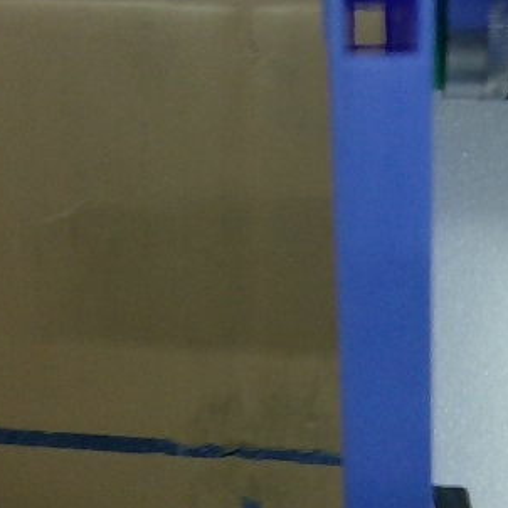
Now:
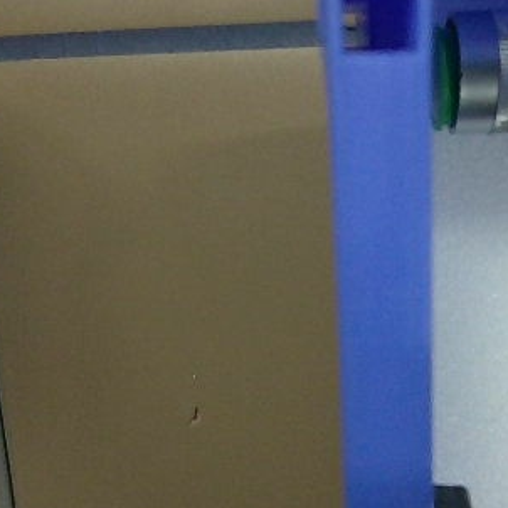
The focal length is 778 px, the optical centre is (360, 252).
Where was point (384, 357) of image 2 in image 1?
moved
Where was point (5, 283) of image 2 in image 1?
out of view
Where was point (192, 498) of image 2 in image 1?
out of view
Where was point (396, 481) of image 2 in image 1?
moved
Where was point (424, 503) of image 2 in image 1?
on the gripper
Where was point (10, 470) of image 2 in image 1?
out of view
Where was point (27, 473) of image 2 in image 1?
out of view
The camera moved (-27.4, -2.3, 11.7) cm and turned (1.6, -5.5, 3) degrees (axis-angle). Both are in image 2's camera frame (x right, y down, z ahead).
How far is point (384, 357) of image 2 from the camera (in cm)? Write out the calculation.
In image 1: it moved, so can't triangulate
Depth ≈ 9.1 cm
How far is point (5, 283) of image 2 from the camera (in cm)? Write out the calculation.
In image 1: out of view, so can't triangulate
Depth ≈ 34.2 cm
